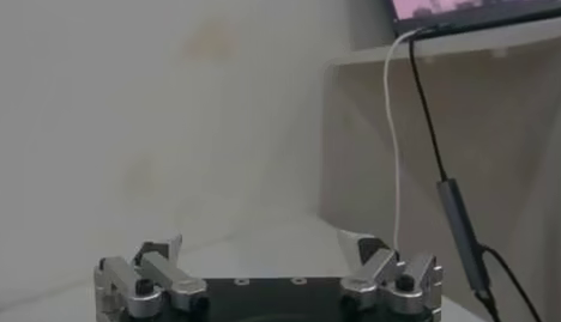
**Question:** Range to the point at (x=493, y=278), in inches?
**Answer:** 34.1in.

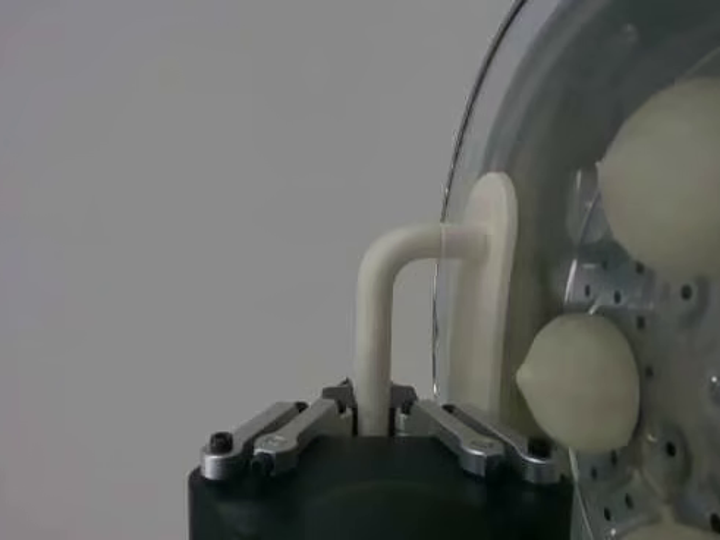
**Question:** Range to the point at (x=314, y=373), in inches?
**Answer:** 20.1in.

